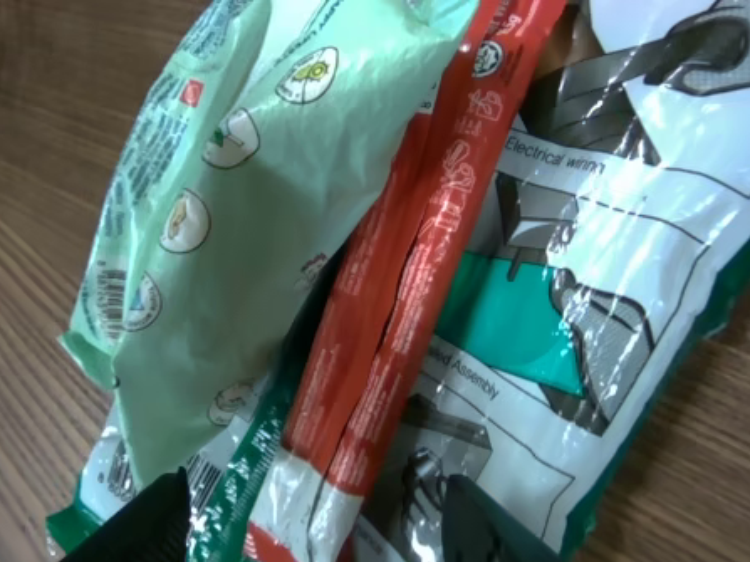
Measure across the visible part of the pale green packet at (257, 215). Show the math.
True size ≈ 5.1 cm
Edges: (126, 147), (330, 254)
Apparent size = √((330 - 126)² + (254 - 147)²) = 230 px
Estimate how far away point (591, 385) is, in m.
0.10
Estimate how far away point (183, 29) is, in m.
0.18
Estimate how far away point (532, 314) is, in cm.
10.8
